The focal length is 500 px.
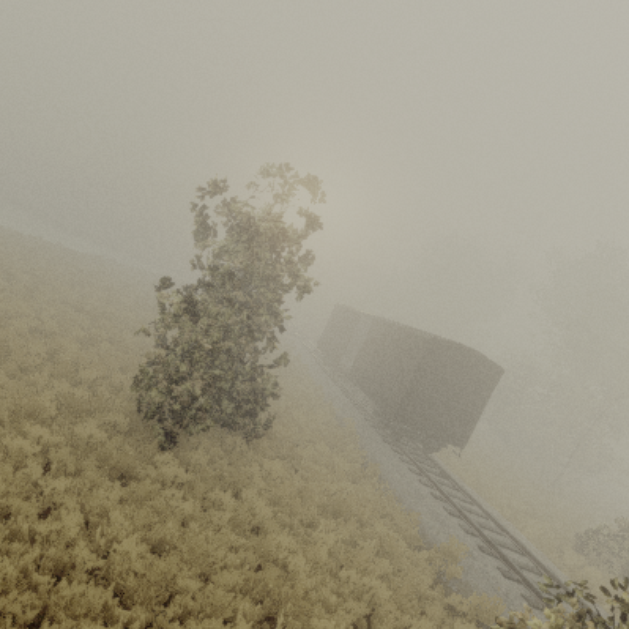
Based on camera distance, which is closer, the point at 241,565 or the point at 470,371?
the point at 241,565

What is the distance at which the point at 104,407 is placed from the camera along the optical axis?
1171 centimetres

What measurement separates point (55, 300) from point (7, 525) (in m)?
17.3

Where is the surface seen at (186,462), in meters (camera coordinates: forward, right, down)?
(11.40, -3.02, 3.51)

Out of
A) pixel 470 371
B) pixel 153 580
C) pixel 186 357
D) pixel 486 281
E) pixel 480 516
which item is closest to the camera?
pixel 153 580

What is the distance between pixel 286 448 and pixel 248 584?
706 cm

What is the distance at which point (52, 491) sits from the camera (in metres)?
7.54

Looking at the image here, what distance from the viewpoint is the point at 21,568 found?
5814 millimetres

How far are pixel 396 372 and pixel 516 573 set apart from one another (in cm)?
1044

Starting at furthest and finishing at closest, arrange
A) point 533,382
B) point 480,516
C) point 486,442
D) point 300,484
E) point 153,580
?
1. point 533,382
2. point 486,442
3. point 480,516
4. point 300,484
5. point 153,580

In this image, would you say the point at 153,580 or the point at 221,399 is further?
the point at 221,399

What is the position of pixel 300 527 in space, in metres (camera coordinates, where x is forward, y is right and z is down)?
(10.82, -0.34, 4.72)

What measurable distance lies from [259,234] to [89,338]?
316 inches

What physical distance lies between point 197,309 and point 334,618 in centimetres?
668

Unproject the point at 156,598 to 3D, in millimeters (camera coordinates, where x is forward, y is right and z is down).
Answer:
(6551, -2184, 3939)

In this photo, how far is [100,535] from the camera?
7.32 meters

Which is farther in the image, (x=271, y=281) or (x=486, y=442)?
(x=486, y=442)

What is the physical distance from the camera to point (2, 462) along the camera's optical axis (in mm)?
7454

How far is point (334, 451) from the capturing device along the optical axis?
58.5ft

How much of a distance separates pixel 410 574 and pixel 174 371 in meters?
6.63

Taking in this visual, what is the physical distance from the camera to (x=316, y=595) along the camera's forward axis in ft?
27.4
